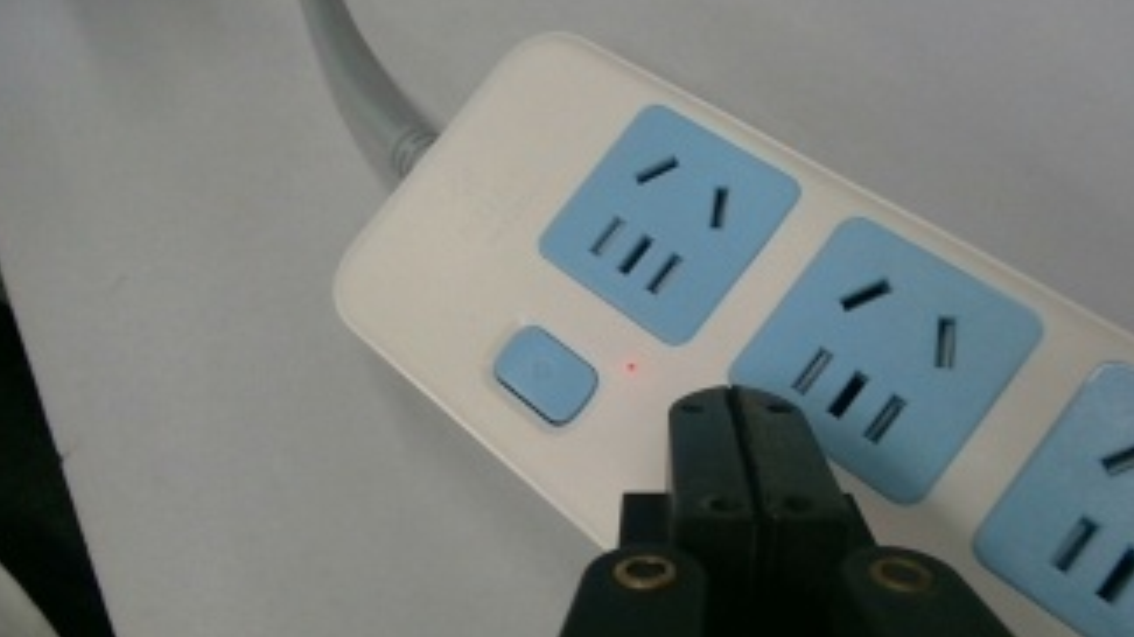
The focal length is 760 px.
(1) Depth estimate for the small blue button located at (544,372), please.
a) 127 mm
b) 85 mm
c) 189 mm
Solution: a)
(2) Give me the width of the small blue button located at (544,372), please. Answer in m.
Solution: 0.012 m.
